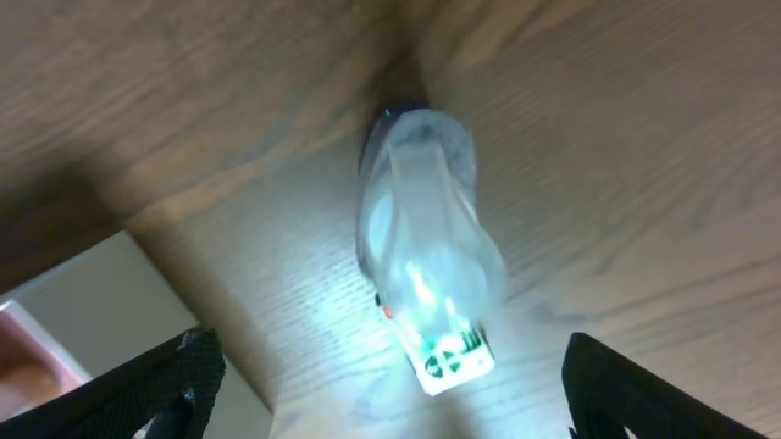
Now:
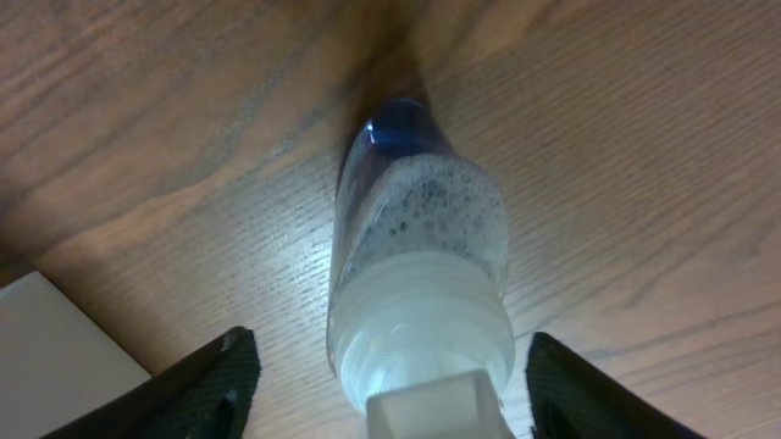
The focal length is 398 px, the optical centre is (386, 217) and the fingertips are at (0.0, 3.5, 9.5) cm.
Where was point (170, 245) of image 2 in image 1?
[227, 212]
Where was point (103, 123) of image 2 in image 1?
[189, 113]
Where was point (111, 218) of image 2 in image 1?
[185, 188]
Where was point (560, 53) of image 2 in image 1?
[527, 63]
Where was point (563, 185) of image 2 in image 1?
[536, 167]
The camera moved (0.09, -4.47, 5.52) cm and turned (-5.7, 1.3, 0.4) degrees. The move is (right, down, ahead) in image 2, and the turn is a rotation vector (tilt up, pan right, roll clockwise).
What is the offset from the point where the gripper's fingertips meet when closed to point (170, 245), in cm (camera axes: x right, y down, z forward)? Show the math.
In image 1: (227, 212)
Lens distortion: small
With the camera's turn undone = (227, 212) rotated by (5.7, -1.3, -0.4) degrees = (215, 173)
Disparity in y = 173 - 245 = -72 px
Pixels from centre = 173 - 217 = -44 px
Depth = (focal length * move down - pixels from centre * move ahead) / disparity = (398 * (-4.47) - (-44) * 5.52) / (-72) = (-1779.06 - (-242.88)) / (-72) = -1536.18 / (-72) = 21.3 cm
Right of the camera ≈ -11.7 cm
Down from the camera ≈ 1.5 cm
From the fingertips = (right, down, depth) - fingertips = (-11.7, 1.5, 21.3) - (0.0, 3.5, 9.5) = (-11.7, -2.0, 11.8) cm
Would the fingertips close on that exact spot? no
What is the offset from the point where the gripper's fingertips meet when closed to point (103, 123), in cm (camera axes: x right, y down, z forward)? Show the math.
In image 1: (189, 113)
Lens distortion: small
With the camera's turn undone = (189, 113) rotated by (5.7, -1.3, -0.4) degrees = (170, 69)
Disparity in x = 170 - 103 = 67 px
Pixels from centre = 170 - 386 = -216 px
Depth = (focal length * move right - pixels from centre * move ahead) / disparity = (398 * 0.09 - (-216) * 5.52) / 67 = (35.82 - (-1192.32)) / 67 = 1228.14 / 67 = 18.3 cm
Right of the camera ≈ -13.2 cm
Down from the camera ≈ -4.4 cm
From the fingertips = (right, down, depth) - fingertips = (-13.2, -4.4, 18.3) - (0.0, 3.5, 9.5) = (-13.2, -7.9, 8.8) cm
Would the fingertips close on that exact spot? no
